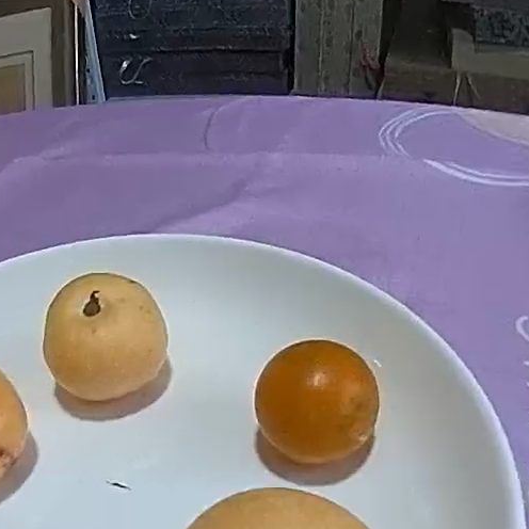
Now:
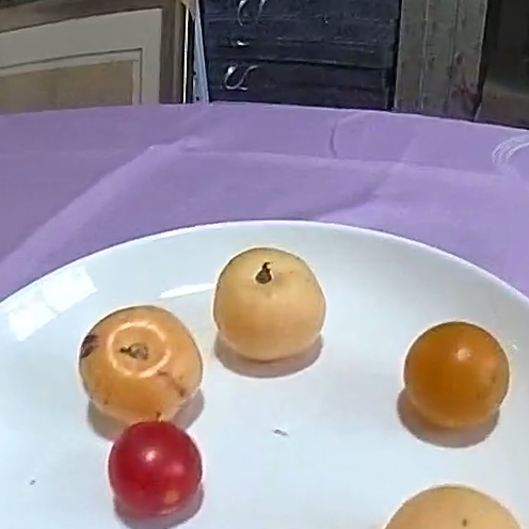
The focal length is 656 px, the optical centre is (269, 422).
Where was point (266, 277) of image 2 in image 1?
[94, 309]
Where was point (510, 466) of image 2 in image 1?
[383, 504]
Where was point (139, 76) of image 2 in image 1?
[30, 79]
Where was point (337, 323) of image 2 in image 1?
[187, 350]
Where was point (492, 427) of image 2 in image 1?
[360, 459]
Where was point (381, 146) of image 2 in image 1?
[258, 135]
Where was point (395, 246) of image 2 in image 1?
[249, 253]
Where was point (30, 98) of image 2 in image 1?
out of view
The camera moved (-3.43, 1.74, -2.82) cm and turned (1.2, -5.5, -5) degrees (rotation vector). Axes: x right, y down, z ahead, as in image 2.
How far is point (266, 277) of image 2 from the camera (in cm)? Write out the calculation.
In image 1: (94, 309)
Lens distortion: too large to triangulate
Estimated depth ≈ 25.4 cm
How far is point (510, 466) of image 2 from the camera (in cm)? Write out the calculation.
In image 1: (383, 504)
Lens distortion: too large to triangulate
Estimated depth ≈ 22.2 cm
